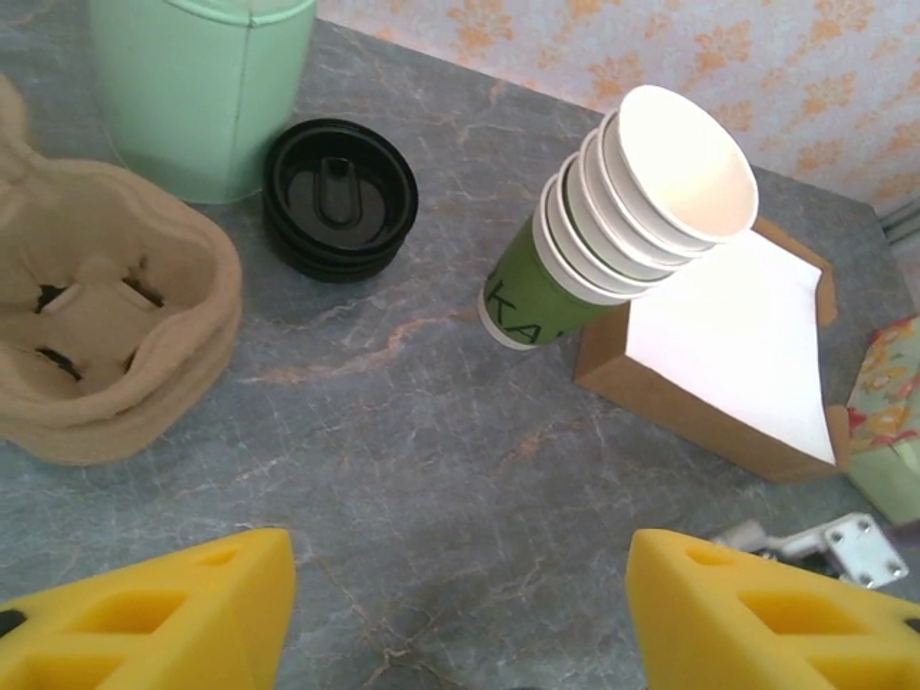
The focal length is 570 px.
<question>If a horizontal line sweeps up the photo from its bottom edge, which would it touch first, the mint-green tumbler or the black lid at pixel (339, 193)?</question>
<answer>The black lid.</answer>
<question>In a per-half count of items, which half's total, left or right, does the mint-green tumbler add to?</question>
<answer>Left.</answer>
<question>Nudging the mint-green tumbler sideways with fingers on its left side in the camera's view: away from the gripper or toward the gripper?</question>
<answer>Toward the gripper.</answer>
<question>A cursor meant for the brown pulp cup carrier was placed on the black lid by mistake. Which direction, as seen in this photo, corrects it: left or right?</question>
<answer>Left.</answer>
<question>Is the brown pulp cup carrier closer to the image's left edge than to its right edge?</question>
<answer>Yes.</answer>
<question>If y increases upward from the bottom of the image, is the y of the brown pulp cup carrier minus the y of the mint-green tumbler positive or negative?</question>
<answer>Negative.</answer>
